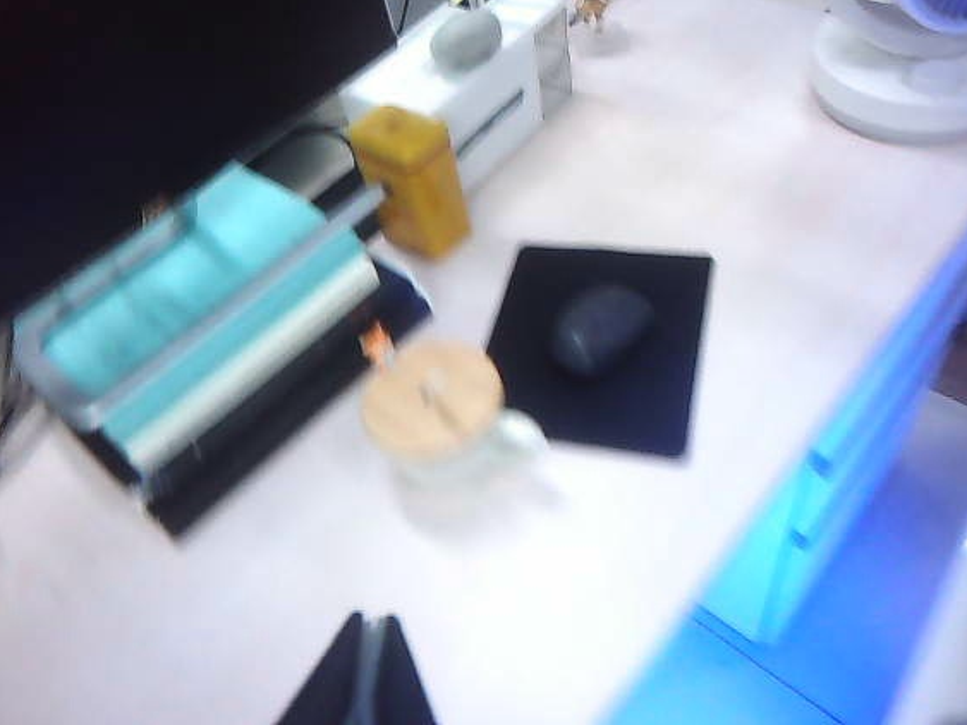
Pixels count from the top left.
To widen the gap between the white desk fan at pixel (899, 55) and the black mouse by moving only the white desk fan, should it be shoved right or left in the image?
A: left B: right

B

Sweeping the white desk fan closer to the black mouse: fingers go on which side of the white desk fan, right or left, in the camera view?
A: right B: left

A

